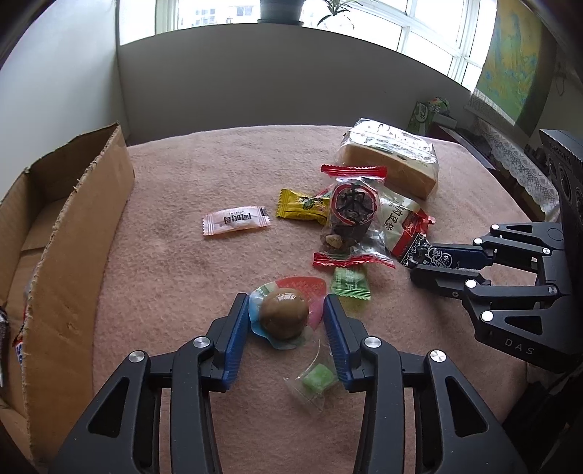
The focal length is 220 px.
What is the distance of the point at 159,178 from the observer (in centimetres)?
19.0

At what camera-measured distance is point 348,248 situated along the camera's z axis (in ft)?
0.492

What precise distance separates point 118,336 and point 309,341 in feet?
0.369

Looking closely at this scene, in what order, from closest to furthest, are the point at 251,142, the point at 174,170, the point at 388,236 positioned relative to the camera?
the point at 388,236, the point at 174,170, the point at 251,142

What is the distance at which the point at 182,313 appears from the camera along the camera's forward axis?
0.114m

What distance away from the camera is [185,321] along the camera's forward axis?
11.1 cm

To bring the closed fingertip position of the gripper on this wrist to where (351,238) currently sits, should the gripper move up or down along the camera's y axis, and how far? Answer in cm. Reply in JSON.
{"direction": "up", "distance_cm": 3.7}

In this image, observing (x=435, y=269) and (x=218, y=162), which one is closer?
(x=435, y=269)

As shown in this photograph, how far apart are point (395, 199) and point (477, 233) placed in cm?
12.1

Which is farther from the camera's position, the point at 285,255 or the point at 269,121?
the point at 269,121

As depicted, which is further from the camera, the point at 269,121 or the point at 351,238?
the point at 269,121

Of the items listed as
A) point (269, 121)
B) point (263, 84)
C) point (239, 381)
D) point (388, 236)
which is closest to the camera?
point (239, 381)

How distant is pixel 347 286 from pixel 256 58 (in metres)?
0.692

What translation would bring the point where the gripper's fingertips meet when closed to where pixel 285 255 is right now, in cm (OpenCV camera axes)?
(-0.1, -2.6, 1.9)

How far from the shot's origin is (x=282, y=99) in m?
0.630

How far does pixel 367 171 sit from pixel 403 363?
0.482 feet

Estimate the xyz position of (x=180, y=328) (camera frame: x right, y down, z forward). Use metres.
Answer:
(-0.059, 0.048, 0.108)

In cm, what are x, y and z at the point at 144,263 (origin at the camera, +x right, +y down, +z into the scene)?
(-9.8, 1.5, 13.1)

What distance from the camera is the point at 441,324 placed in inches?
4.78

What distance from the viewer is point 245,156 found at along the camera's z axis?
8.71 inches

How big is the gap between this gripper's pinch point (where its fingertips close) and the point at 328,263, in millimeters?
38

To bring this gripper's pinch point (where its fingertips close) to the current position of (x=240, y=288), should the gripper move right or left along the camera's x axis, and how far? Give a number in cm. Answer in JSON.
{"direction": "left", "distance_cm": 2.7}

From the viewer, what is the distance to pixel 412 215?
0.565 feet

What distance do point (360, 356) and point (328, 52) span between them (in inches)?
31.43

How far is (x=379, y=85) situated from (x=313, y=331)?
2.928 ft

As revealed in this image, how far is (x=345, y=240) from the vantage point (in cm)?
14.9

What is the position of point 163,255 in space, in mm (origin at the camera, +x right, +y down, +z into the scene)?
(-85, 9, 138)
